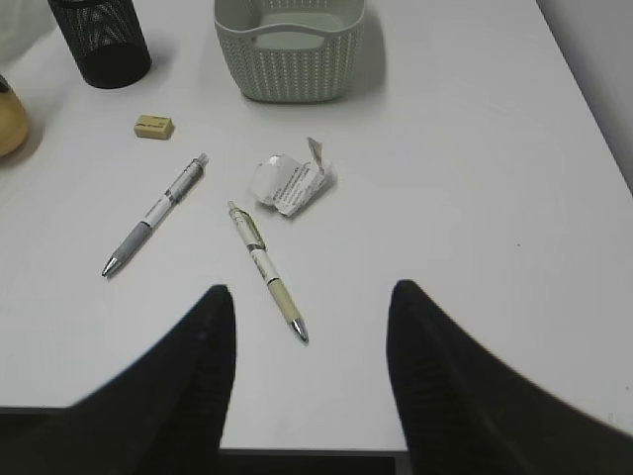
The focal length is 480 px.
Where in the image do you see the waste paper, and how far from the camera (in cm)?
(293, 183), 42.6 cm

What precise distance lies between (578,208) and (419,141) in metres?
0.15

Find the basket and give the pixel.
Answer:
(286, 44)

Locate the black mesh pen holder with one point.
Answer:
(99, 40)

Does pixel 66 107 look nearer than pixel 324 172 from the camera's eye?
No

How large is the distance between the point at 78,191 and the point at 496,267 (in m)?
0.37

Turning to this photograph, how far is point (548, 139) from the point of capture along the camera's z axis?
0.48 m

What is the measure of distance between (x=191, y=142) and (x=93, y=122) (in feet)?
0.36

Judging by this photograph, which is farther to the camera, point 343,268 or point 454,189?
point 454,189

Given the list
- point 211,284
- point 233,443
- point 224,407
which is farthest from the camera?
point 211,284

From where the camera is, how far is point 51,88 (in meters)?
0.54

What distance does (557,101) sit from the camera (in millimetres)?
510

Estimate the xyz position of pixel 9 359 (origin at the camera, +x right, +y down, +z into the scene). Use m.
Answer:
(-0.223, 0.101, 0.353)

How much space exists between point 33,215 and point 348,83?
32.8 centimetres

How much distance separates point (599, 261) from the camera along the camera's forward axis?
392mm

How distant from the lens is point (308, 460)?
0.32 meters

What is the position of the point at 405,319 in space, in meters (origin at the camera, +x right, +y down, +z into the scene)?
(0.018, 0.021, 0.103)

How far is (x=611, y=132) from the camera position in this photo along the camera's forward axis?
1.647 feet

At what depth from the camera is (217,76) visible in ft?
1.80

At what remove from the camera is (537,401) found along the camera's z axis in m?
0.07
